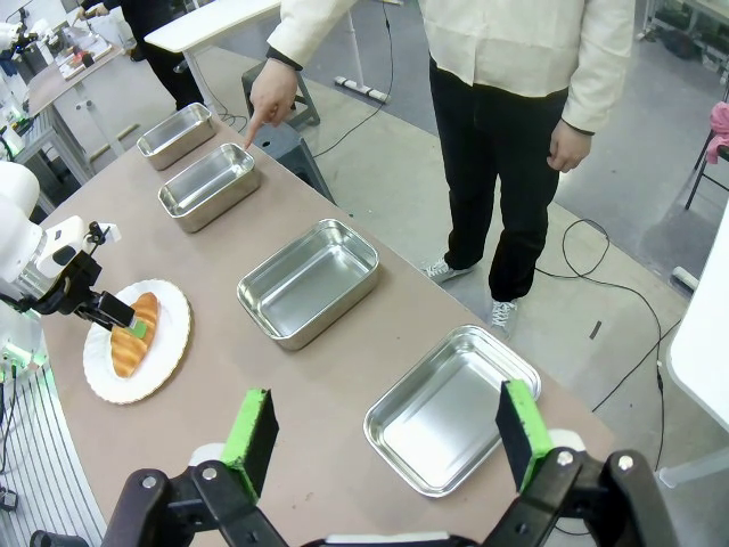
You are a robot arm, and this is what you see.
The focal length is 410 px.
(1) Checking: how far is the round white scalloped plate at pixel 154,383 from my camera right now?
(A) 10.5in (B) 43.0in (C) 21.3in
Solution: C
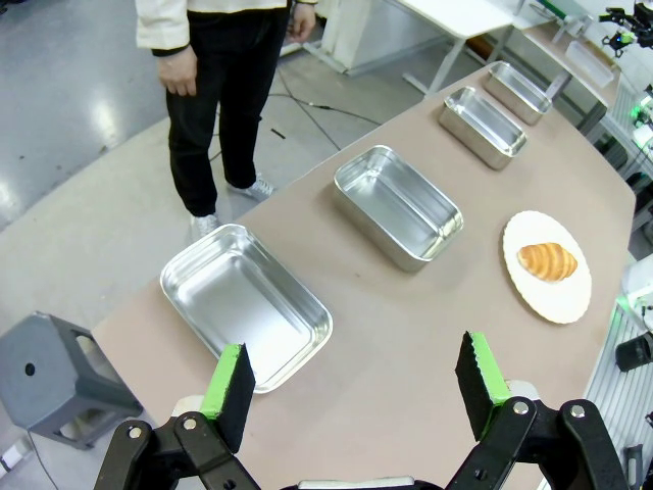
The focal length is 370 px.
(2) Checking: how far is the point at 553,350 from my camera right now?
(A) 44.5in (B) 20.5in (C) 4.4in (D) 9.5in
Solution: B
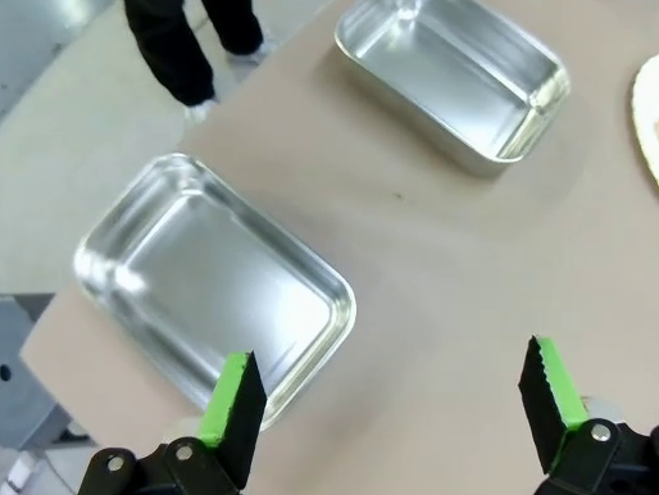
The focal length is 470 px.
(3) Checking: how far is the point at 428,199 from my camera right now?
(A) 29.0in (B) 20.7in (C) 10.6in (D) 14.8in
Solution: D
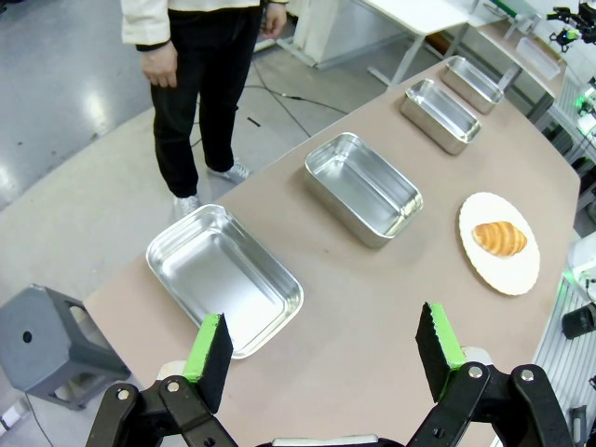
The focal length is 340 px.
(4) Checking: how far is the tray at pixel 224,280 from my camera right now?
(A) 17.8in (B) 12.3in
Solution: A
